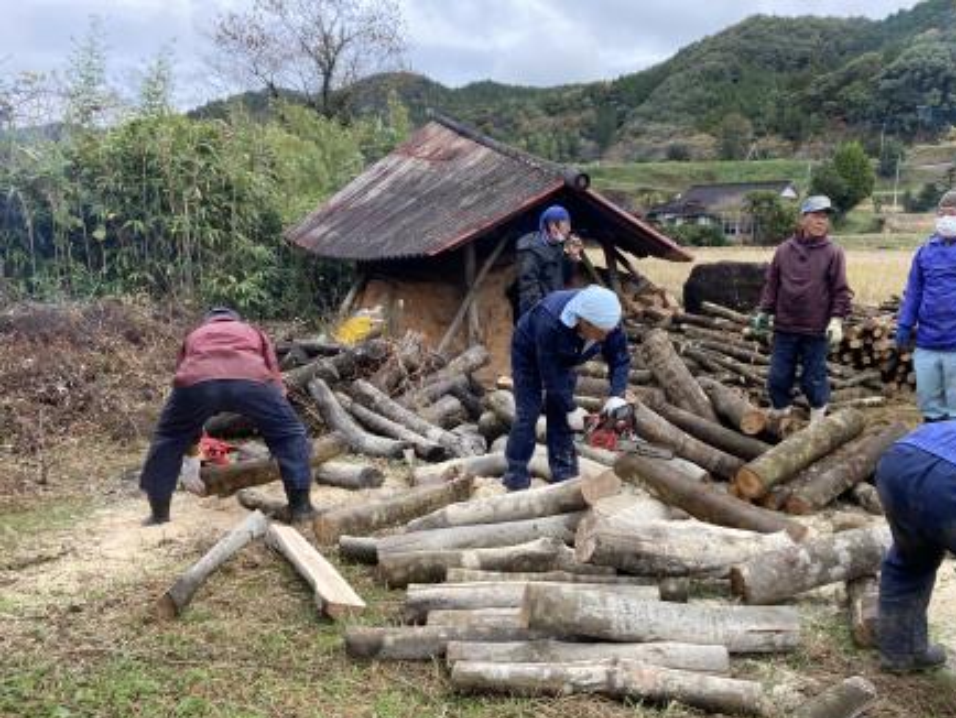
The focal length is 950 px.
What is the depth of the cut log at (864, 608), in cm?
454.5
